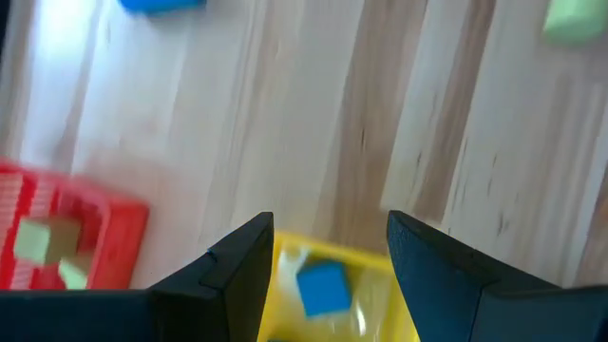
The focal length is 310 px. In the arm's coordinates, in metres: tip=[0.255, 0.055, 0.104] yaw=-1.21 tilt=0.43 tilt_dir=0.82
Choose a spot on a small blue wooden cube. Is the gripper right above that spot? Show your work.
Small blue wooden cube: pixel (321, 279)
Spot straight below the gripper: (353, 204)
Offset right in the image ≈ -0.020 m
Offset up in the image ≈ -0.047 m
Image right, in the arm's axes = (cos(yaw), sin(yaw)) = (cos(-1.21), sin(-1.21)) = (0.353, -0.936)
Image up, in the arm's axes = (-sin(yaw), cos(yaw)) = (0.936, 0.353)
Move = offset right · image right + offset up · image up = -0.020 · (0.353, -0.936) + (-0.047) · (0.936, 0.353) = (-0.051, 0.002) m
Target = tip + move = (0.255, 0.055) + (-0.051, 0.002) = (0.204, 0.057) m
Distance to move = √((-0.051)² + 0.002²) = 0.051 m
Lined up (within 0.02 m)? 0.051 ≥ 0.02, so no
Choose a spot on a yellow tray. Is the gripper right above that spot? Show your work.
Yellow tray: pixel (376, 322)
Spot straight below the gripper: (353, 204)
Offset right in the image ≈ 0.016 m
Offset up in the image ≈ -0.086 m
Image right, in the arm's axes = (cos(yaw), sin(yaw)) = (cos(-1.21), sin(-1.21)) = (0.353, -0.936)
Image up, in the arm's axes = (-sin(yaw), cos(yaw)) = (0.936, 0.353)
Move = offset right · image right + offset up · image up = 0.016 · (0.353, -0.936) + (-0.086) · (0.936, 0.353) = (-0.075, -0.045) m
Target = tip + move = (0.255, 0.055) + (-0.075, -0.045) = (0.180, 0.010) m
Distance to move = √((-0.075)² + (-0.045)²) = 0.087 m
Lined up (within 0.02 m)? 0.087 ≥ 0.02, so no
